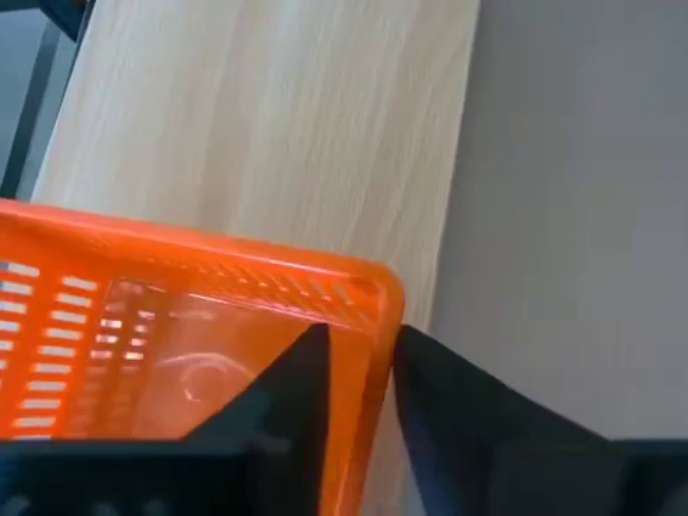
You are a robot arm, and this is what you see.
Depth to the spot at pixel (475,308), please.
About 209 millimeters
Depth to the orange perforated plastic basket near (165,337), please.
About 184 millimeters
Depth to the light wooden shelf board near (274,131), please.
About 200 millimeters
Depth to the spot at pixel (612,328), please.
About 196 millimeters
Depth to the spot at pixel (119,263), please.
About 176 millimeters
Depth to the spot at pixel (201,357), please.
About 181 millimeters
